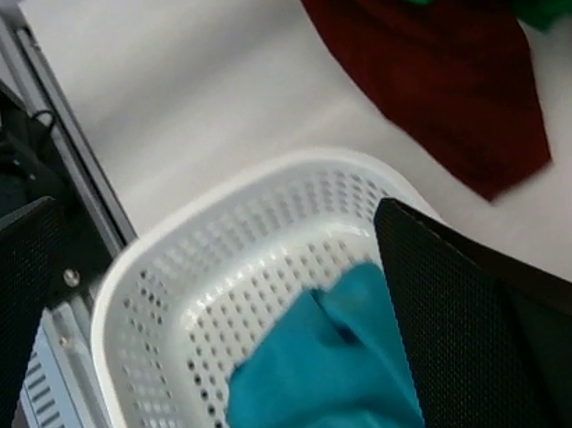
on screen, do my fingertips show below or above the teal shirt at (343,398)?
above
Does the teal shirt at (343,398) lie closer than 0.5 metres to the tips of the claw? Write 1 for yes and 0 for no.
1
